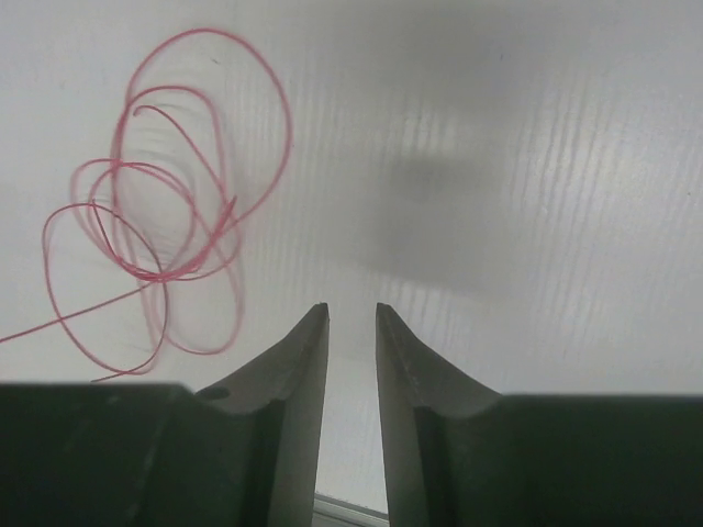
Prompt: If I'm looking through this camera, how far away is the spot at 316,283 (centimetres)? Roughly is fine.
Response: 20 centimetres from the camera.

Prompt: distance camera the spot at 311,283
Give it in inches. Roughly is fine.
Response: Looks like 8 inches.

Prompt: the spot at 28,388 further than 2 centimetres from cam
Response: yes

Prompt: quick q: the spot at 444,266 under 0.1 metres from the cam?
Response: no

